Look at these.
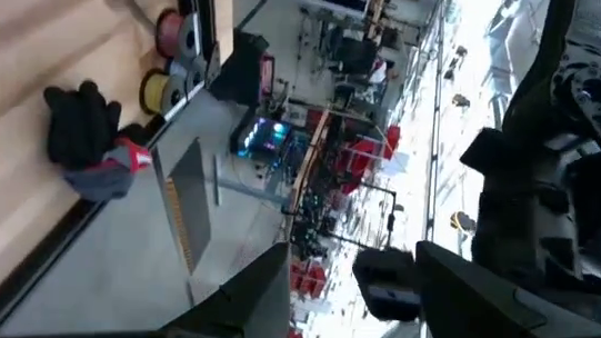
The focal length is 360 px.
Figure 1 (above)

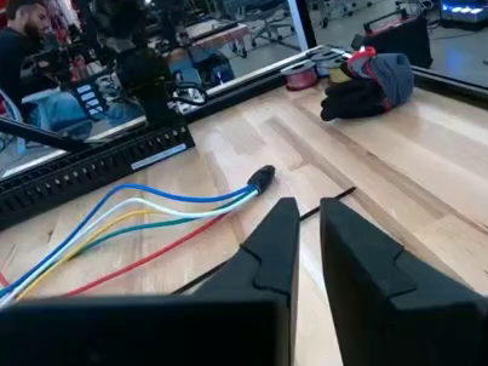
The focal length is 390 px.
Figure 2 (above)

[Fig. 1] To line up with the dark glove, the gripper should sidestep left.
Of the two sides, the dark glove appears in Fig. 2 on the right.
